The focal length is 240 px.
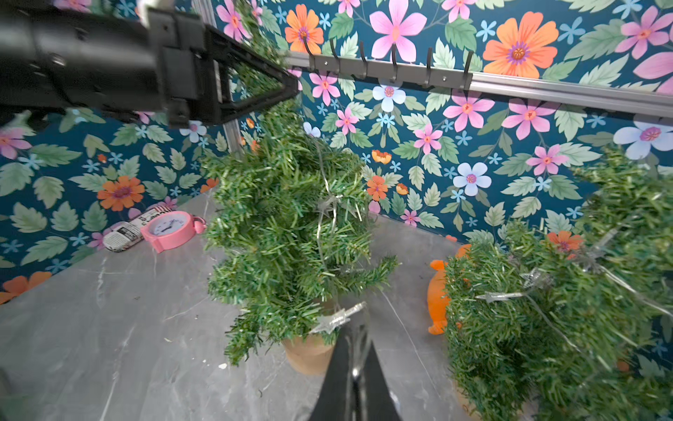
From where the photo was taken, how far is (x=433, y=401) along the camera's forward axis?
386mm

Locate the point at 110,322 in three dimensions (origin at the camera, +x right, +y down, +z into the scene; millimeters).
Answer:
(-474, 218, 469)

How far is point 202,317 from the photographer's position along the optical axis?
482 millimetres

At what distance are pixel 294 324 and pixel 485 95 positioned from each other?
0.528 m

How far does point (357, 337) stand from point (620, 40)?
58.0 cm

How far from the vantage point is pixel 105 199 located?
0.649m

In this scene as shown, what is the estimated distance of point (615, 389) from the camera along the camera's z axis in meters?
0.169

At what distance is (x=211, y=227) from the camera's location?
0.757 ft

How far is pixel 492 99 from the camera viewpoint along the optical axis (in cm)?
48.4

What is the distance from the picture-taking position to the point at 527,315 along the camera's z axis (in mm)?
241

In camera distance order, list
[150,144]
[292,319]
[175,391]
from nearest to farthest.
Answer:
[292,319] < [175,391] < [150,144]

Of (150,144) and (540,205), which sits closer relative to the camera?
(540,205)

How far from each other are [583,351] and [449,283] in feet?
0.476

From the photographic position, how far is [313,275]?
0.239 metres

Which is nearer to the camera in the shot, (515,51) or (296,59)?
(515,51)

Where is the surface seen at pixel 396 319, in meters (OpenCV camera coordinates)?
(0.103, 0.224, 0.494)

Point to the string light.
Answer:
(329, 202)

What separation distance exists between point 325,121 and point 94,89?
0.604 meters
